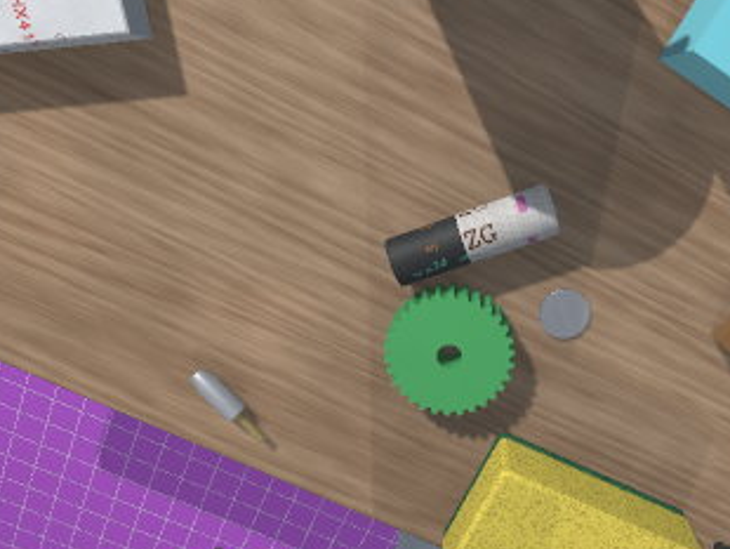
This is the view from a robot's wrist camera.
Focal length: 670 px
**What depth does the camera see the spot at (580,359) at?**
about 294 mm

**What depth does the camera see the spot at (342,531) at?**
about 1308 mm

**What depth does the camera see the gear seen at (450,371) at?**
about 287 mm

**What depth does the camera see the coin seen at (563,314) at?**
about 289 mm

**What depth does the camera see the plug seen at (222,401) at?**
about 318 mm

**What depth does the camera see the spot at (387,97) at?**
about 284 mm

